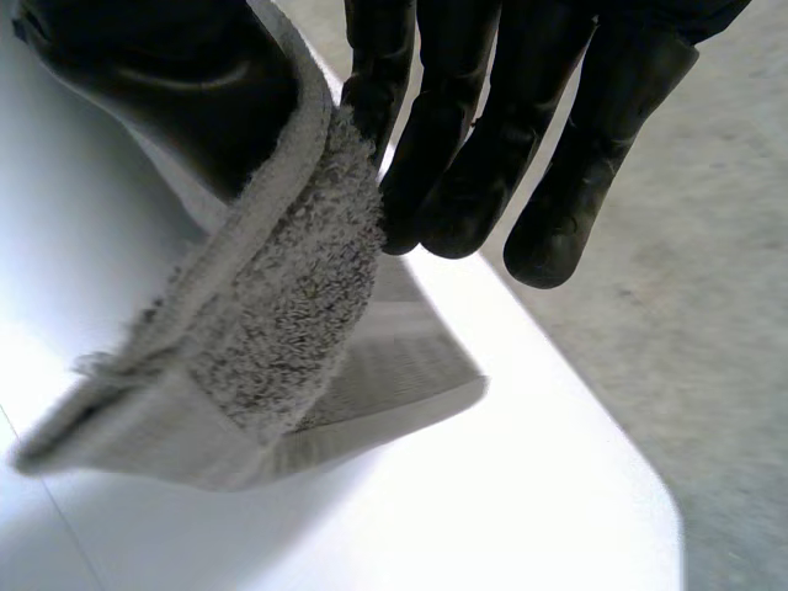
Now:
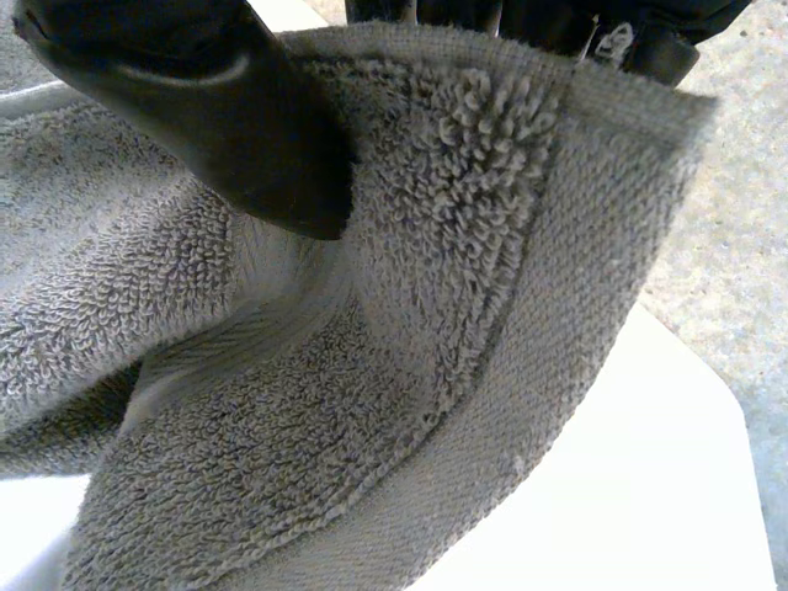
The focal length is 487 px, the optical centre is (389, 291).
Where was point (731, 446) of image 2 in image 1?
[665, 558]
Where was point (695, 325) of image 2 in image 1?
[645, 427]
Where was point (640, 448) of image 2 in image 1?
[574, 556]
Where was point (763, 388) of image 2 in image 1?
[703, 499]
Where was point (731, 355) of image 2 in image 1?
[677, 462]
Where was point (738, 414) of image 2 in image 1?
[675, 523]
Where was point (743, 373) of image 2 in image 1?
[685, 481]
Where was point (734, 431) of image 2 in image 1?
[669, 542]
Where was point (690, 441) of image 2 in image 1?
[624, 550]
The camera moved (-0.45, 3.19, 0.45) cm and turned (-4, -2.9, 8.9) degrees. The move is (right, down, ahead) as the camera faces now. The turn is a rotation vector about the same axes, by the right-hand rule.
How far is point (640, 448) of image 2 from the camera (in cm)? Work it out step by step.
In image 1: (574, 556)
Lens distortion: small
Corrected for the turn = (574, 556) rotated by (4, 2.9, -8.9) degrees = (632, 486)
Disparity in y = 486 - 448 = 38 px
Pixels from centre = 486 - 291 = 195 px
Depth = (focal length * move down - pixels from centre * move ahead) / disparity = (487 * 3.19 - 195 * 0.45) / 38 = (1553.53 - 87.75) / 38 = 1465.78 / 38 = 38.6 cm
